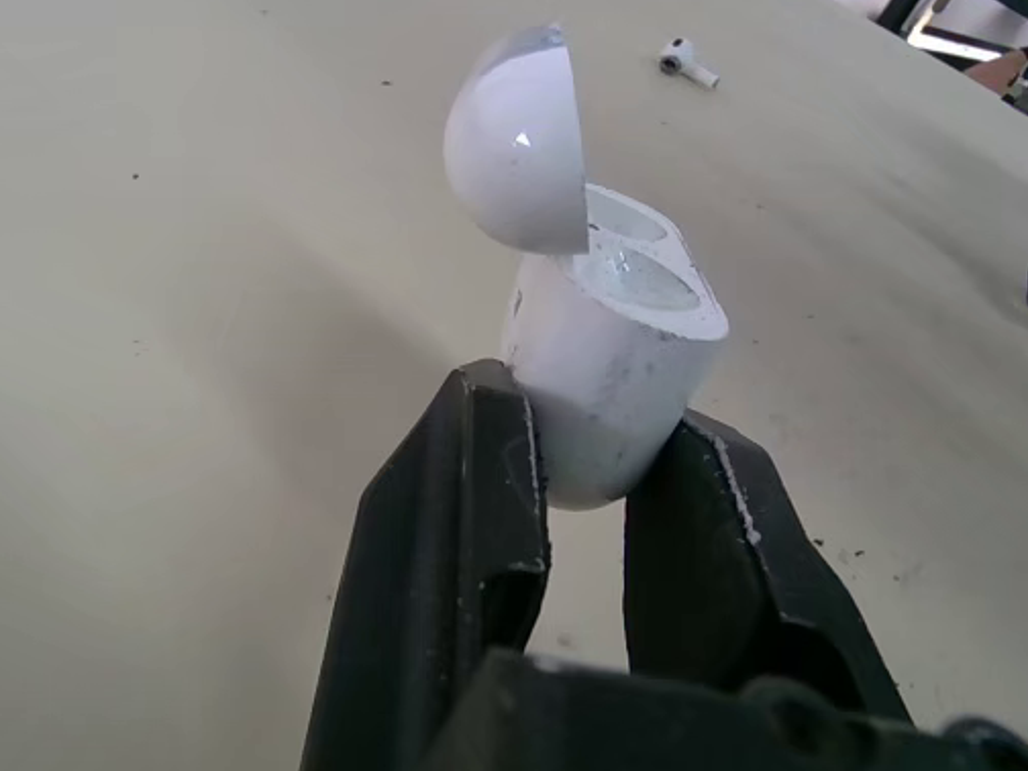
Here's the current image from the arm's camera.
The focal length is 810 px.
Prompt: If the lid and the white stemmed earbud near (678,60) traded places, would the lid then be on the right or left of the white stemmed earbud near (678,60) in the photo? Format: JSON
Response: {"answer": "right"}

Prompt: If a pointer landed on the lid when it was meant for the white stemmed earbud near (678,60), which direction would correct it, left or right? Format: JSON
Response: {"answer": "right"}

